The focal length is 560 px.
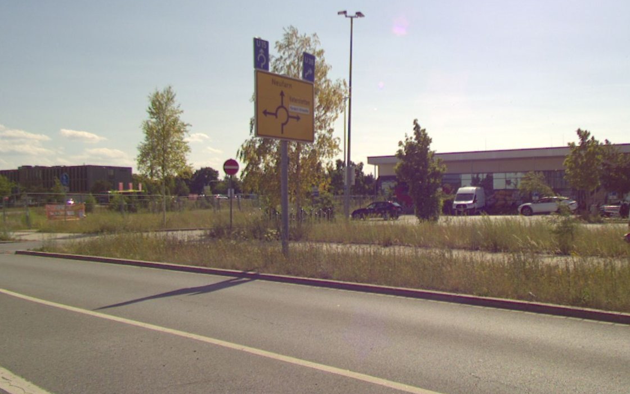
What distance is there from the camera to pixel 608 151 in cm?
5178

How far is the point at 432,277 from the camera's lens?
9580 millimetres

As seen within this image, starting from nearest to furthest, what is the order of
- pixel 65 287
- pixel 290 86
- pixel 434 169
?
pixel 65 287 < pixel 290 86 < pixel 434 169

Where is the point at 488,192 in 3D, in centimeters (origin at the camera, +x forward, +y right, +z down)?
(6226, 1957, -50)

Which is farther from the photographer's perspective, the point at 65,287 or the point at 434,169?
the point at 434,169

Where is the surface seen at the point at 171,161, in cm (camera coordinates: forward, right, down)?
(2710, -678, -167)

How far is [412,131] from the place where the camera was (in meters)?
24.2

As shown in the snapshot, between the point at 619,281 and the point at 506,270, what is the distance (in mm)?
1988

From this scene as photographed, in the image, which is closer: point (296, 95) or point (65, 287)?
point (65, 287)

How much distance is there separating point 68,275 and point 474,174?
56658mm

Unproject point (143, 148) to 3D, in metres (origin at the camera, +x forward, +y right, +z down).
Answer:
(27.51, -8.25, -2.30)

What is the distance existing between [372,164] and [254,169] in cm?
4454

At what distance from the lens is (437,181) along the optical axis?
949 inches

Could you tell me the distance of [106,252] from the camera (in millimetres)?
15280

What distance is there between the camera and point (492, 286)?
8882 mm

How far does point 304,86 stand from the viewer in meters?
13.0

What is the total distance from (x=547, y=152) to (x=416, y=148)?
36.2 meters

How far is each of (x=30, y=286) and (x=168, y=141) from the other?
18.1 m

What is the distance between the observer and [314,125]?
42.1 ft

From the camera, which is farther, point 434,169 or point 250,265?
point 434,169

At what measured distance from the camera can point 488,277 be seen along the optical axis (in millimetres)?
8971

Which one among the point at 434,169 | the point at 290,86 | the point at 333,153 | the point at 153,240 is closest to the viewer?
the point at 290,86

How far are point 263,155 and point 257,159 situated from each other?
959mm
